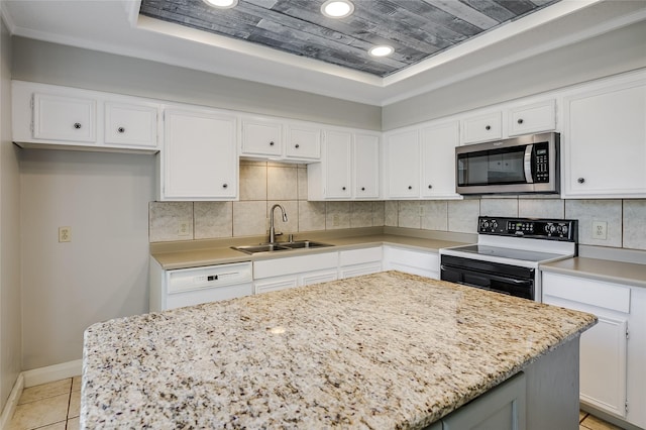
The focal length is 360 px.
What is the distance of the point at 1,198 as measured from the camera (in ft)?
6.45

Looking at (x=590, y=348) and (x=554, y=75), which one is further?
(x=554, y=75)

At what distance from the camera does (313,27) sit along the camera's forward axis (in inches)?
90.1

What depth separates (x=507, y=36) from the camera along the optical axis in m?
2.27

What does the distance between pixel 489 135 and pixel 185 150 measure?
2.33 meters

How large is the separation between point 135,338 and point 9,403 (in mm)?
1825

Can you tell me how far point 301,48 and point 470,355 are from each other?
239 cm

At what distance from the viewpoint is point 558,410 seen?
120 cm

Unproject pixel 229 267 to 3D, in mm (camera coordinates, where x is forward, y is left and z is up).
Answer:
(2592, 679, -385)

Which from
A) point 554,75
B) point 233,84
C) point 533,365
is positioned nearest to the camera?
point 533,365

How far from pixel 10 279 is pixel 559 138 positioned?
358 cm

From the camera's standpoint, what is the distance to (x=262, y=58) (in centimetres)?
258

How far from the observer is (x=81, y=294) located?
2617mm

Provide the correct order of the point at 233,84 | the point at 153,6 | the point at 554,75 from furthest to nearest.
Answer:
the point at 233,84 → the point at 554,75 → the point at 153,6

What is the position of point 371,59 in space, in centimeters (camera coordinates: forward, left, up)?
(282, -39, 124)

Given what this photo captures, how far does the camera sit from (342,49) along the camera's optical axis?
265 centimetres

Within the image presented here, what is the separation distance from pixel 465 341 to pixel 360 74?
263cm

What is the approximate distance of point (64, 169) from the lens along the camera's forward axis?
253 cm

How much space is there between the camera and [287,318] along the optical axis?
1217 mm

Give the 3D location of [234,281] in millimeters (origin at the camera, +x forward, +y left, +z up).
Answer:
(2613, 648, -485)

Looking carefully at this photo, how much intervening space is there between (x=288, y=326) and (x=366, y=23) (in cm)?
196

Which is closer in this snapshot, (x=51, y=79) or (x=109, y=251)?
(x=51, y=79)

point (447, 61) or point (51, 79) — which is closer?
point (51, 79)
